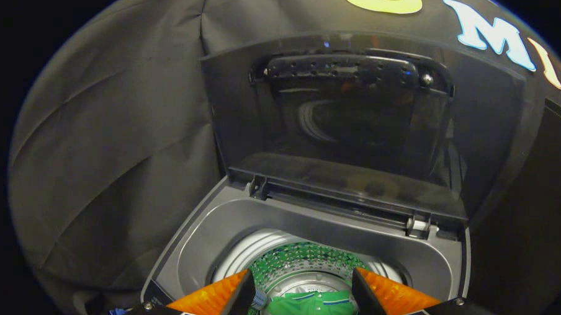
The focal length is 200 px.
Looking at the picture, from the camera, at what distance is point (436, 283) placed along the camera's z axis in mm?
130

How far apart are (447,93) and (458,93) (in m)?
0.012

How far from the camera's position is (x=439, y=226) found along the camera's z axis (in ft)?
0.603

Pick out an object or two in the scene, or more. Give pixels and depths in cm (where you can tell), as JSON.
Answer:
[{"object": "washing machine", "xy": [195, 230], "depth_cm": 23.7}, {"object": "round drum", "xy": [301, 258]}, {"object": "dark lid", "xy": [350, 113], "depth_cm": 19.3}]

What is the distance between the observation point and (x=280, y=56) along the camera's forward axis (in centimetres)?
19.4

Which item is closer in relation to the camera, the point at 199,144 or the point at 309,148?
the point at 309,148

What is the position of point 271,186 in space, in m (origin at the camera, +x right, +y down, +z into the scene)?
(-0.013, 0.047, 0.291)

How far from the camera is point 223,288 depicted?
97 millimetres

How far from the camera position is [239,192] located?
0.967ft

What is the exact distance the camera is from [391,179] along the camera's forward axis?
0.209 metres

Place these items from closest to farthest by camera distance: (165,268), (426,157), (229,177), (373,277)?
(373,277)
(426,157)
(165,268)
(229,177)

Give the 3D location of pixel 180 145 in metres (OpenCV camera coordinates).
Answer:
(-0.351, -0.061, 0.659)

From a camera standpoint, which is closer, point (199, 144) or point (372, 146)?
point (372, 146)

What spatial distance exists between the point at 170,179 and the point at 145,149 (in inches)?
6.28

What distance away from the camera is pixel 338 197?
0.810 ft

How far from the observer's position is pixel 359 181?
0.232 meters

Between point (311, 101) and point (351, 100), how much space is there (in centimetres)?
4.3

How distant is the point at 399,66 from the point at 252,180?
25.4cm
